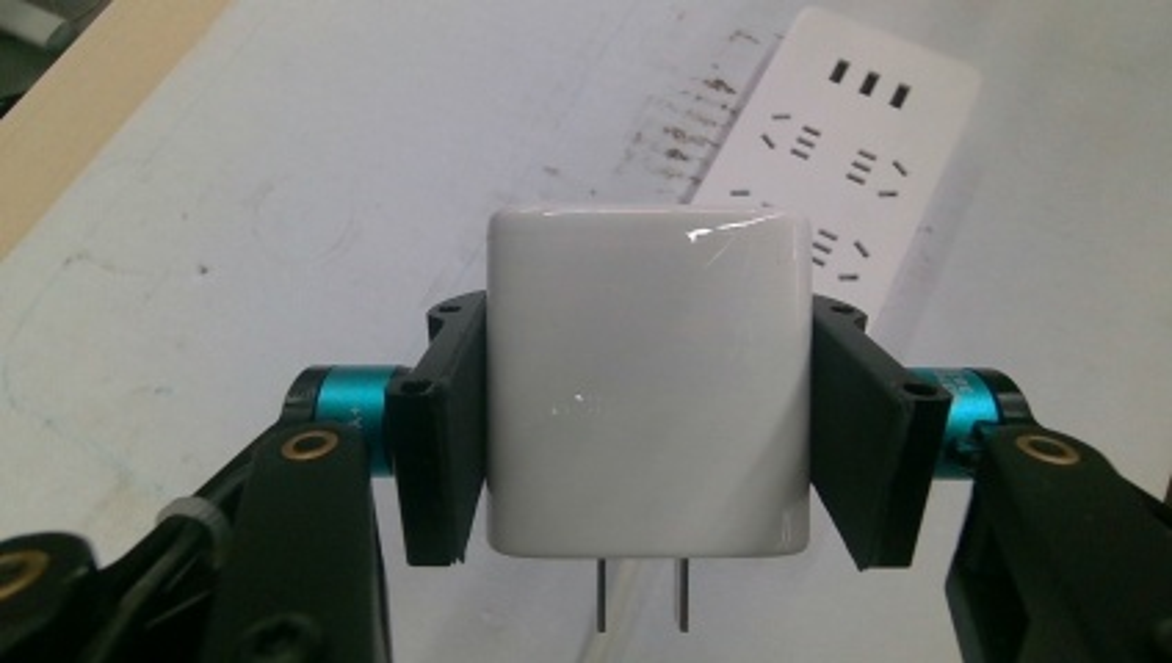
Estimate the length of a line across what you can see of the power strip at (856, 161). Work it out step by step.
Actual size: about 8.5 cm
Endpoints: (744, 110), (930, 195)
Size in pixels = sqrt((930 - 744)^2 + (195 - 110)^2) = 205 px
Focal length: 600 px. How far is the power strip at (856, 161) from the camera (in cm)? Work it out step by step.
Distance from the camera = focal length * actual size / size in pixels = 600 * 8.5 / 205 = 24.9 cm
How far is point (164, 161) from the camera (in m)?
0.306
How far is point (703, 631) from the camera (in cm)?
22.9
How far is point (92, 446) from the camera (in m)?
0.263
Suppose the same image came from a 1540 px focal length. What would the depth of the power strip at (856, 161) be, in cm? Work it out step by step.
Distance from the camera = focal length * actual size / size in pixels = 1540 * 8.5 / 205 = 63.9 cm
